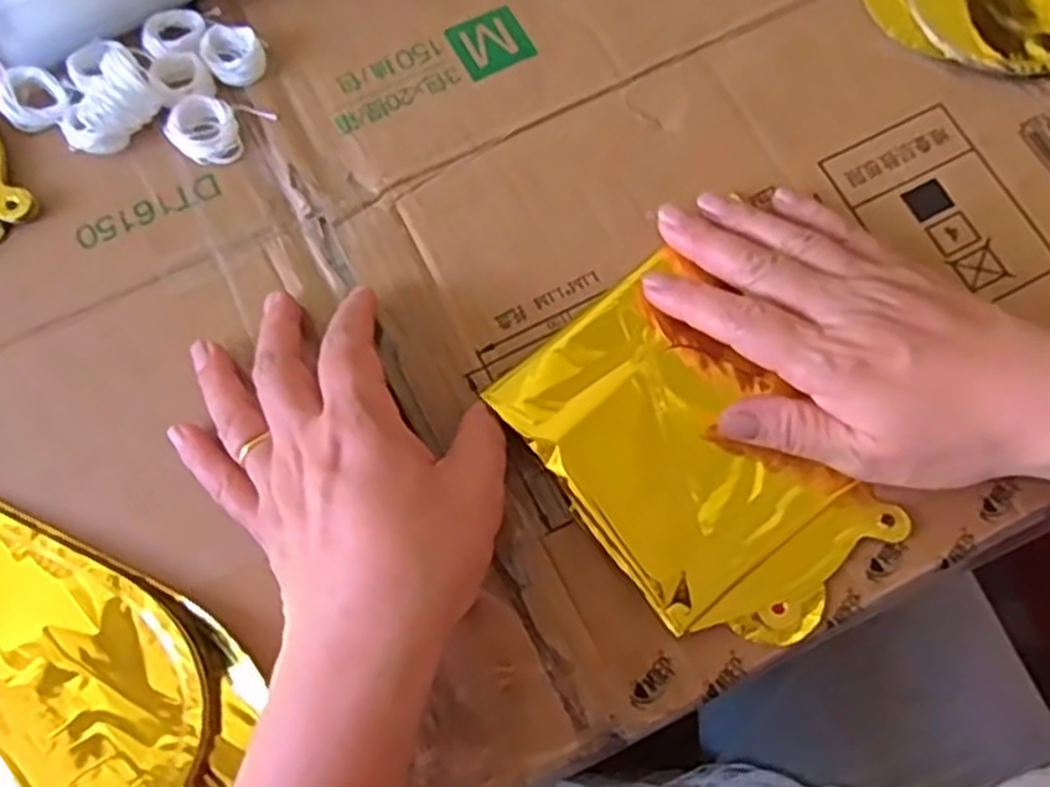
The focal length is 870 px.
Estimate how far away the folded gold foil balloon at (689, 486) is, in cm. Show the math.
Opposite edges: (572, 320), (822, 619)
Actual size ~ 15.2 cm
Size in the image = sqrt((822 - 572)**2 + (619 - 320)**2) = 390 px
Depth = focal length * actual size / size in the image = 870 * 15.2 / 390 = 33.9 cm
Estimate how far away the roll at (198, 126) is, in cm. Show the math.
Opposite edges: (163, 130), (240, 130)
Actual size ~ 3.4 cm
Size in the image = 240 - 163 = 77 px
Depth = focal length * actual size / size in the image = 870 * 3.4 / 77 = 38.4 cm
